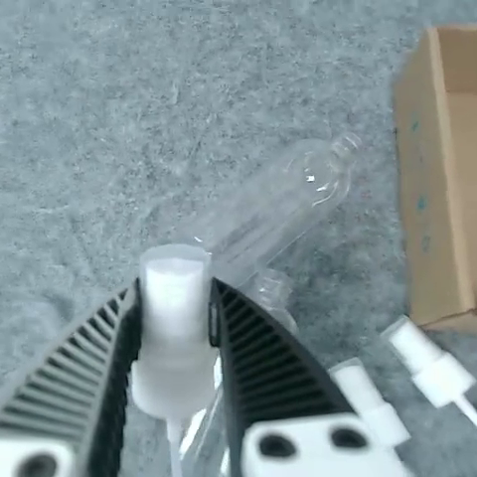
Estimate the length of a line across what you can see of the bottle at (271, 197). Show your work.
True size ≈ 4.8 cm
Edge pixels: (253, 176), (302, 233)
Apparent size = √((302 - 253)² + (233 - 176)²) = 75 px
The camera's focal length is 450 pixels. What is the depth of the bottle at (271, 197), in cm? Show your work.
Distance from the camera = focal length · true size / apparent size = 450 · 4.8 / 75 = 28.8 cm
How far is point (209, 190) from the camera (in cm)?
28.7
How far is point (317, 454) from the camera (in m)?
0.072
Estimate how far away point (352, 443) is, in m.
0.077
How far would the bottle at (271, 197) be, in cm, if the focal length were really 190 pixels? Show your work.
Distance from the camera = focal length · true size / apparent size = 190 · 4.8 / 75 = 12.2 cm
